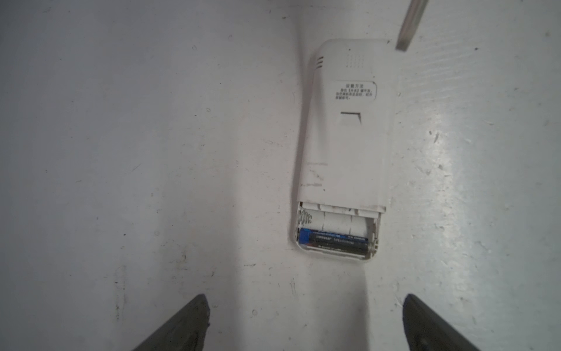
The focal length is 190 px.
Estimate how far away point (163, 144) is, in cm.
16.0
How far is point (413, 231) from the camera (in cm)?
12.3
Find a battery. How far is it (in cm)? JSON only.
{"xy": [351, 244], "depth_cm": 12.3}
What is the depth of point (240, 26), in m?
0.157
